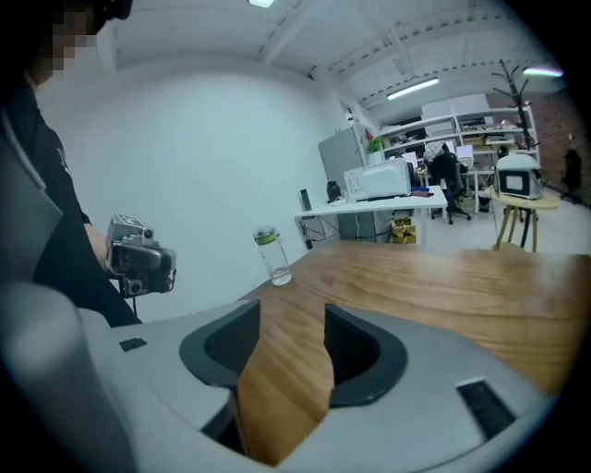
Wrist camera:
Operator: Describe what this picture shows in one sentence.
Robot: A fisheye view from a gripper shows a wooden tabletop with a clear container on it, a person in dark clothing holding a device on the left, and a white-walled workspace with desks and shelves behind.
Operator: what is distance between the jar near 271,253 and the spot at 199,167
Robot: roughly 98 centimetres
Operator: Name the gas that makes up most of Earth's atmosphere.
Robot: Nitrogen makes up most of Earth's atmosphere.
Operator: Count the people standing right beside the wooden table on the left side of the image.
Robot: There is one person there.
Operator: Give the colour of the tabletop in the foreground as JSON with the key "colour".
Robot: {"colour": "brown"}
